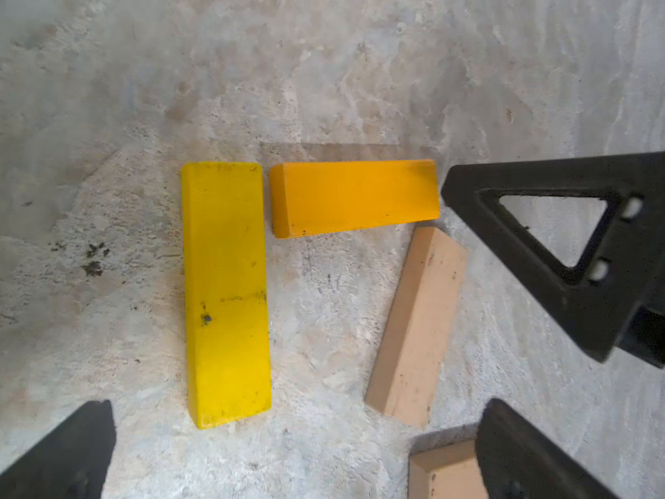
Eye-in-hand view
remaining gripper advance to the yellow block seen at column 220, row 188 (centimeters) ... 6.5
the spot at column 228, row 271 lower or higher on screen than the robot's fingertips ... higher
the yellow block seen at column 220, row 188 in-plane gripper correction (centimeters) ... left 2.7, then up 2.6
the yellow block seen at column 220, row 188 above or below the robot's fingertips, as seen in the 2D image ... above
